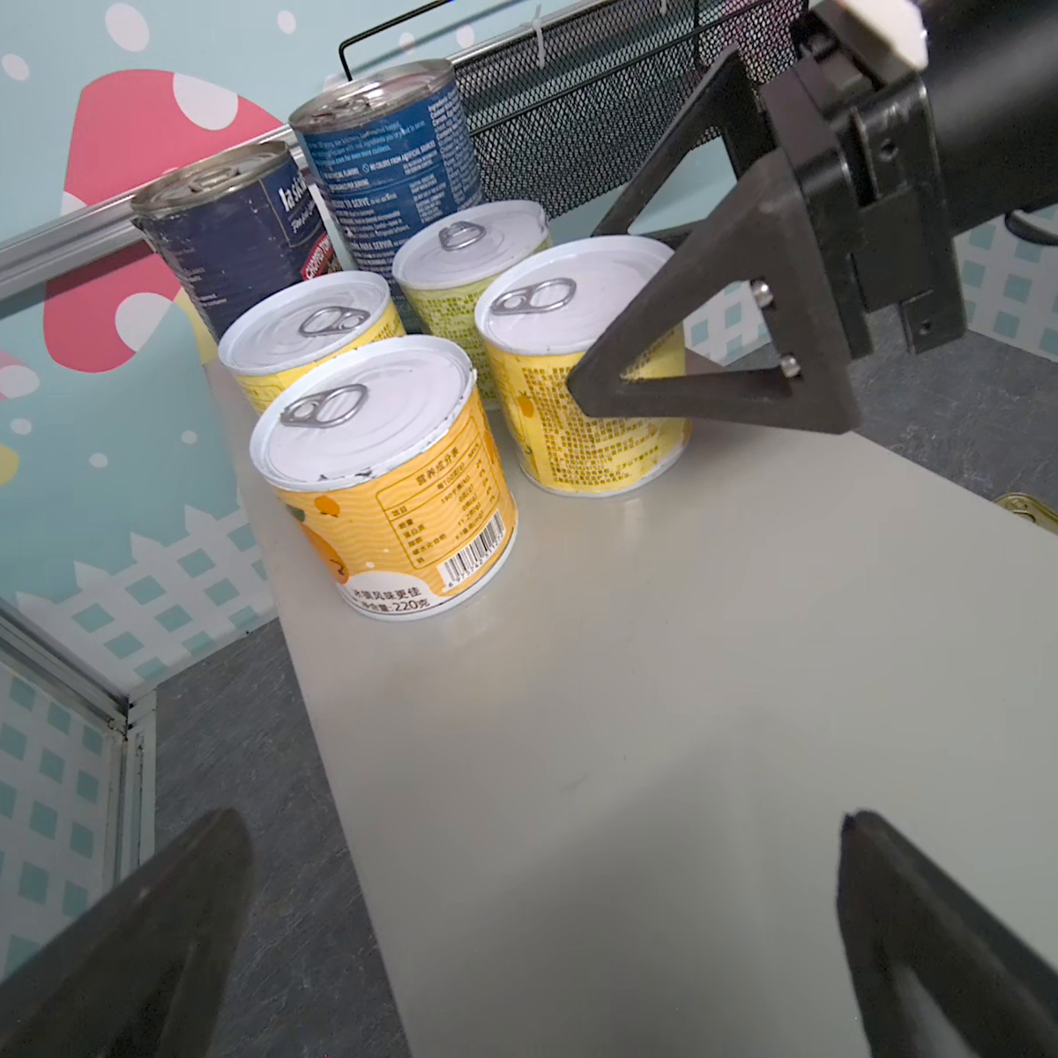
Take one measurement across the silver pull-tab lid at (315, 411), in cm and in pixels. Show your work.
Physical size ~ 3.1 cm
Endpoints: (280, 420), (366, 399)
Apparent size = sqrt((366 - 280)**2 + (420 - 399)**2) = 89 px
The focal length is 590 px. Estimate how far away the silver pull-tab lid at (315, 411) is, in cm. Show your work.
Distance = focal length * physical size / apparent size = 590 * 3.1 / 89 = 20.6 cm
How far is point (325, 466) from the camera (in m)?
0.177
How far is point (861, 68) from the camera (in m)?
0.136
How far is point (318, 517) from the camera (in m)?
0.179
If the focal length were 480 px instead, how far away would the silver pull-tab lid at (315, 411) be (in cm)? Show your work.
Distance = focal length * physical size / apparent size = 480 * 3.1 / 89 = 16.7 cm
